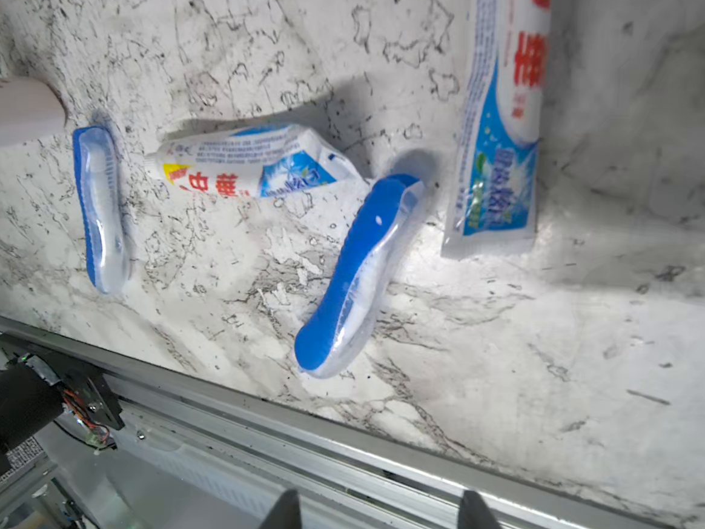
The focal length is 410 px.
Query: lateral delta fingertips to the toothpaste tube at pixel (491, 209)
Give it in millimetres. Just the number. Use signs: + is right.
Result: +29
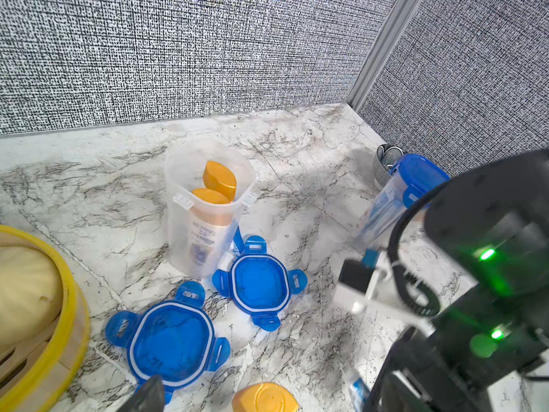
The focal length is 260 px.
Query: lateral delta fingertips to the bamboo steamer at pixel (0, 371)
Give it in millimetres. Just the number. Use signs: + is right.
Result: -206
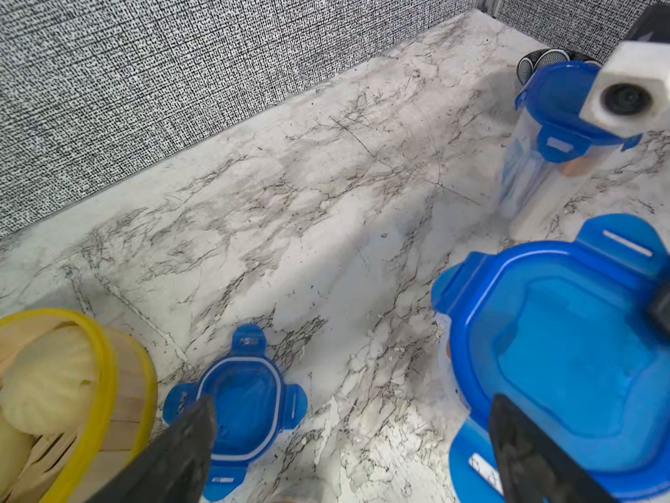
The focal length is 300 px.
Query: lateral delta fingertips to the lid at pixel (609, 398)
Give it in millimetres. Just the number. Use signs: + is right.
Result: +115
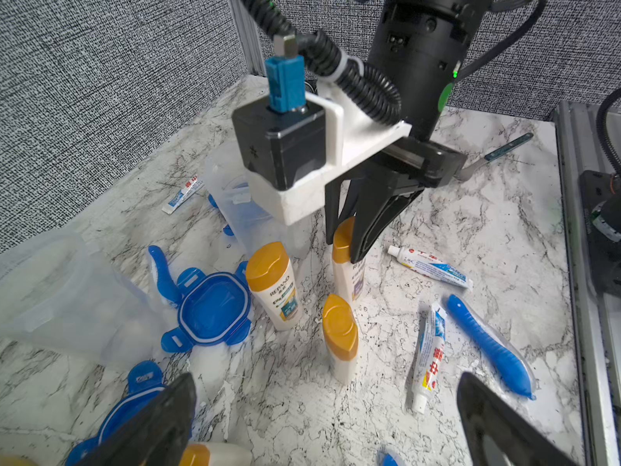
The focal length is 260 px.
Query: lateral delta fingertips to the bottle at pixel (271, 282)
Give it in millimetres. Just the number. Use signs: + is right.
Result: -40
